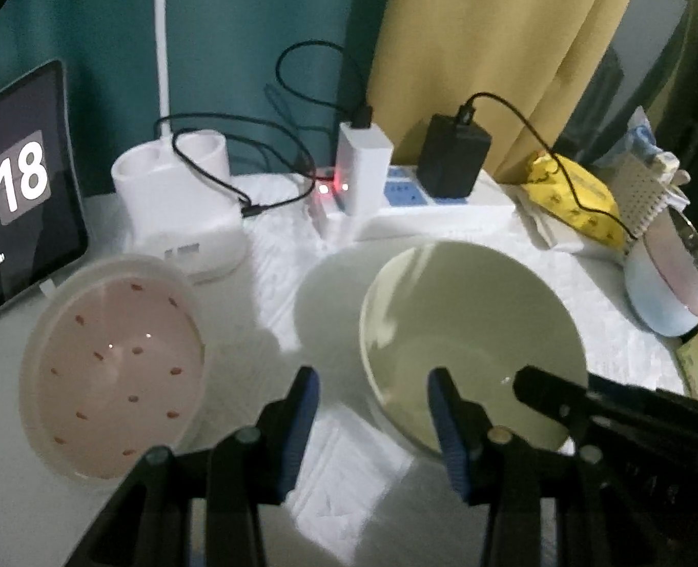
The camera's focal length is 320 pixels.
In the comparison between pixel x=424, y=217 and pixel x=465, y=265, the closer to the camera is pixel x=465, y=265.
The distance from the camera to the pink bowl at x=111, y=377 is 6 inches.
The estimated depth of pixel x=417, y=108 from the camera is 9 inches.
